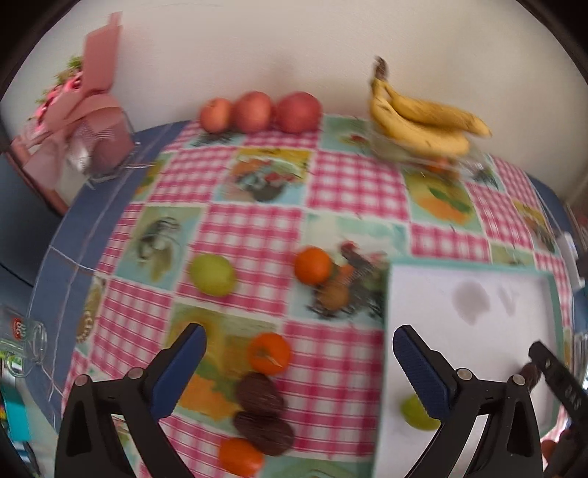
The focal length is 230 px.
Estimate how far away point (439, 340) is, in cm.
18.0
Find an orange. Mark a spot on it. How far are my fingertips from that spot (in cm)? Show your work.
Where the fingertips would meet: pixel (297, 317), depth ~ 13.1 cm
Orange: pixel (313, 264), depth ~ 19.8 cm
Forward = object depth - fingertip depth = 19.8 - 13.1 = 6.7 cm
Right of the fingertips ~ 1.4 cm
Down from the fingertips ~ -3.0 cm
Total distance = sqrt(forward**2 + right**2 + down**2) = sqrt(6.7**2 + 1.4**2 + (-3.0)**2) = 7.5 cm
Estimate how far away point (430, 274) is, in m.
0.207
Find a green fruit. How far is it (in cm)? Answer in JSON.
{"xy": [213, 276], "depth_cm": 19.2}
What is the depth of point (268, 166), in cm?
29.3
